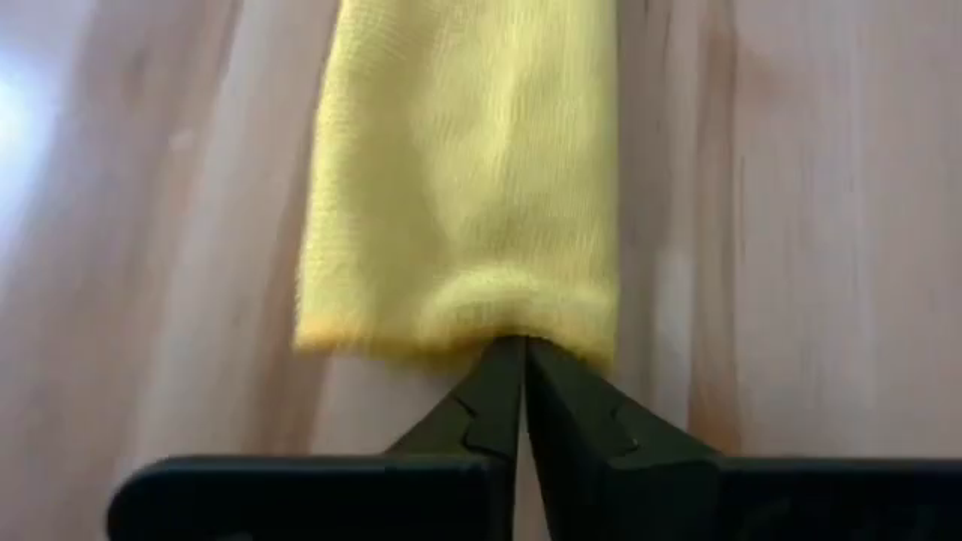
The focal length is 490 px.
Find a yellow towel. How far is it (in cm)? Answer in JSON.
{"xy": [459, 254], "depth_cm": 11.0}
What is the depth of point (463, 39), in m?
0.122
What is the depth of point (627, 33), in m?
0.136
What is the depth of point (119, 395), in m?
0.118
